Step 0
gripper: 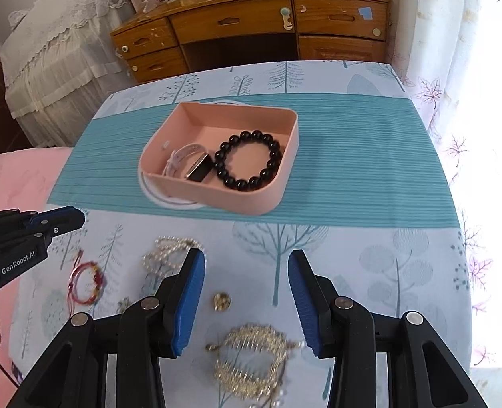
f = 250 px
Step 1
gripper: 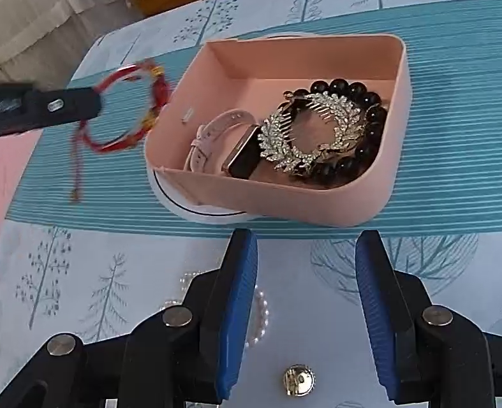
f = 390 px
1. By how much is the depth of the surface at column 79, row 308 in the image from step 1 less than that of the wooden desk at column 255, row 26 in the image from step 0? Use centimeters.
43.9
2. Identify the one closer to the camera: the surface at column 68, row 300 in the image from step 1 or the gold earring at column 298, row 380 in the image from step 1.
gold earring at column 298, row 380 in the image from step 1
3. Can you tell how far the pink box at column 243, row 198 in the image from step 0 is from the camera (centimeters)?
23.9
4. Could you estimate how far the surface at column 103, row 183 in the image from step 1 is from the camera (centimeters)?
37.1
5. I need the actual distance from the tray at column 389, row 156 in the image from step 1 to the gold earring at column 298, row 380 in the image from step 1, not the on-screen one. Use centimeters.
14.0
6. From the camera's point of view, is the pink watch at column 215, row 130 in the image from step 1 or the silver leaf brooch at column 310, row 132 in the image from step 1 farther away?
pink watch
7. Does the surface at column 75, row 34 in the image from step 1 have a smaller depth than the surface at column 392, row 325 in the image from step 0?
No
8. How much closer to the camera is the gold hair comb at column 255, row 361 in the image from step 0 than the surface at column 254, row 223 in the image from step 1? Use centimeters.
8.0
